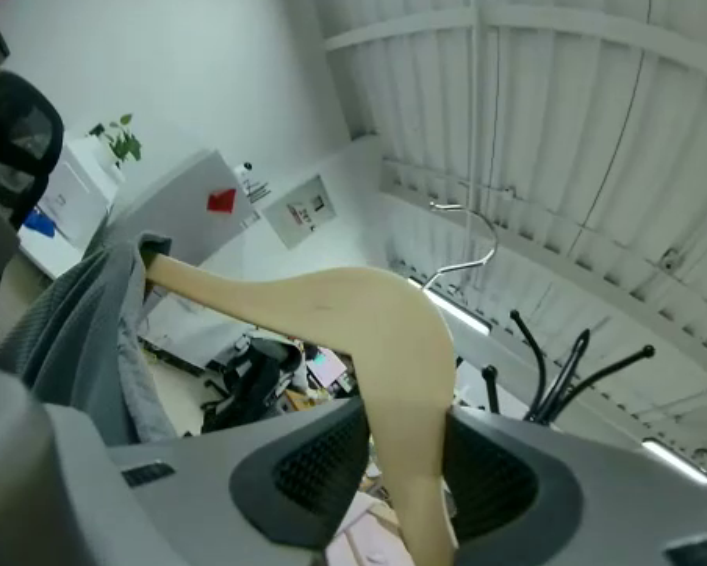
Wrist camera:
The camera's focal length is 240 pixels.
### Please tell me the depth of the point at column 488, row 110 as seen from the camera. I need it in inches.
The point at column 488, row 110 sits about 44.9 inches away.

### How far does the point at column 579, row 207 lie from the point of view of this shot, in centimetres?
Roughly 102.6 centimetres.

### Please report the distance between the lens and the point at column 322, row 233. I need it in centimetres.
Roughly 241.0 centimetres.

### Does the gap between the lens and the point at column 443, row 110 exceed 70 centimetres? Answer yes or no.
yes

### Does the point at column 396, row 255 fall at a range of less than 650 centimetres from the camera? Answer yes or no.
yes

